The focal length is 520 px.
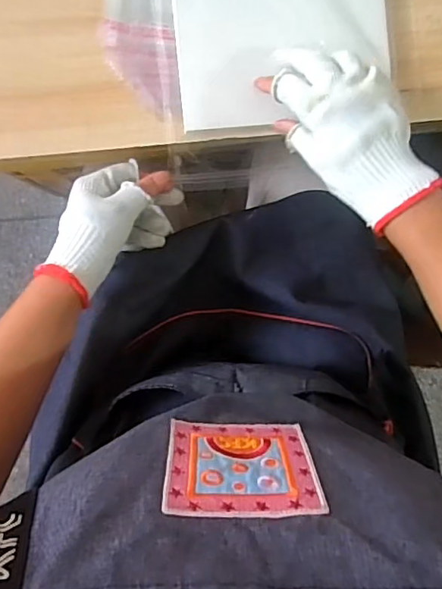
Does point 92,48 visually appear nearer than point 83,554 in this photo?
No

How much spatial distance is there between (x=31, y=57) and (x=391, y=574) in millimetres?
467

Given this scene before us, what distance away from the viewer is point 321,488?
0.912 feet

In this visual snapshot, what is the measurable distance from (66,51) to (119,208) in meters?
0.161

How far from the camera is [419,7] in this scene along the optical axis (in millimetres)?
454

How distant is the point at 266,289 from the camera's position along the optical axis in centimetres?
50.0

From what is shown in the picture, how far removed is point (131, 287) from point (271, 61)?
24.3 centimetres

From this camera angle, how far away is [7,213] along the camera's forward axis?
1.255 m

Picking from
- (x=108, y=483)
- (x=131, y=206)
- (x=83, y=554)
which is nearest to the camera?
(x=83, y=554)

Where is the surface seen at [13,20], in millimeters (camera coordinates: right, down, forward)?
(-191, -252, 450)

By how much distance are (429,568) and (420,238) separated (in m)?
0.224

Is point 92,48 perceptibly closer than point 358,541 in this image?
No

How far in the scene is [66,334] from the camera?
0.423 metres

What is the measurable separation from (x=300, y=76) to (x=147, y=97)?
0.449 ft

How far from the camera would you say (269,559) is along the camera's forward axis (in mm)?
242

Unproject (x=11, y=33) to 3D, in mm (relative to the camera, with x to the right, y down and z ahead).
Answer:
(-192, -239, 451)

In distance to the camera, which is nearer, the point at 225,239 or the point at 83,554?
the point at 83,554

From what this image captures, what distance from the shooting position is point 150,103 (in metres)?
0.450

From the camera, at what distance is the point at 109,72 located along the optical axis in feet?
1.468

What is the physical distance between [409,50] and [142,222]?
289 millimetres

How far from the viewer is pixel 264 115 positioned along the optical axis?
1.482 feet

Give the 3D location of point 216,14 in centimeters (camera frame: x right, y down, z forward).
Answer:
(-0.4, -25.0, 44.2)

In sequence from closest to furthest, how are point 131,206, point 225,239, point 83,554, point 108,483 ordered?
point 83,554, point 108,483, point 131,206, point 225,239
